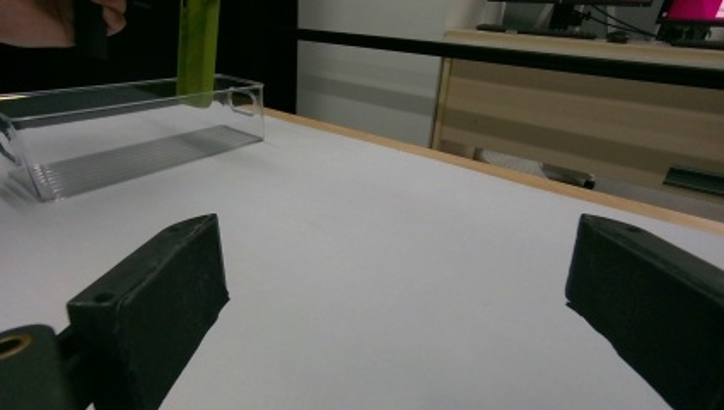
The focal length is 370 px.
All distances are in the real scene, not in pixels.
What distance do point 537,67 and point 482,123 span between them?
1.587ft

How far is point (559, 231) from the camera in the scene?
12.90 inches

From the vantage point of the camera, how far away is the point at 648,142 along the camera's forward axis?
1.203 metres

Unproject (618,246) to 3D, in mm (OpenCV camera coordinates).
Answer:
(59, 10, 85)

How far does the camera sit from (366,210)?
0.344 m

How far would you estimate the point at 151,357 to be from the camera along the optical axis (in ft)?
0.212

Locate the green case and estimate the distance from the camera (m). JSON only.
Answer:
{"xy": [198, 46], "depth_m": 0.416}

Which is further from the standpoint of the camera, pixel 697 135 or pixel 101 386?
pixel 697 135

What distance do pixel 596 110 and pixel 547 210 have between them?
3.684ft

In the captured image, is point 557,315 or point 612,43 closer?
point 557,315

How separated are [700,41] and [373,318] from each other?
1.595 m

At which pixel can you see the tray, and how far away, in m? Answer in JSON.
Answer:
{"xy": [128, 146], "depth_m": 0.363}

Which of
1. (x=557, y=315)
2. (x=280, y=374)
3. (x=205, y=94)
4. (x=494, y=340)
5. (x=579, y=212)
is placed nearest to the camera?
(x=280, y=374)

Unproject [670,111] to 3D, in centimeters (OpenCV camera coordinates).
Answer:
(95.6, -28.7, 113.9)

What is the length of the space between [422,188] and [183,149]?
268 millimetres

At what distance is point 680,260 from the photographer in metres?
0.076

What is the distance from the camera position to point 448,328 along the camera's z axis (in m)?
0.219

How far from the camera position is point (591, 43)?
46.45 inches

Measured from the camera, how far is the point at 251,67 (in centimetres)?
147.6
